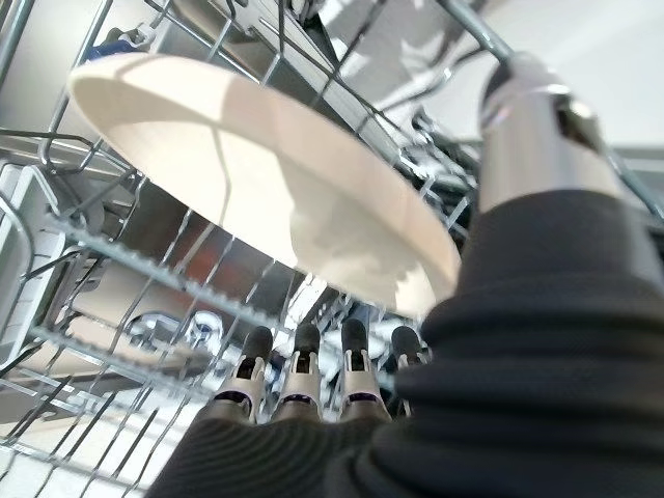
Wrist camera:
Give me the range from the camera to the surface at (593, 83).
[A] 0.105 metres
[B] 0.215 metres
[B]
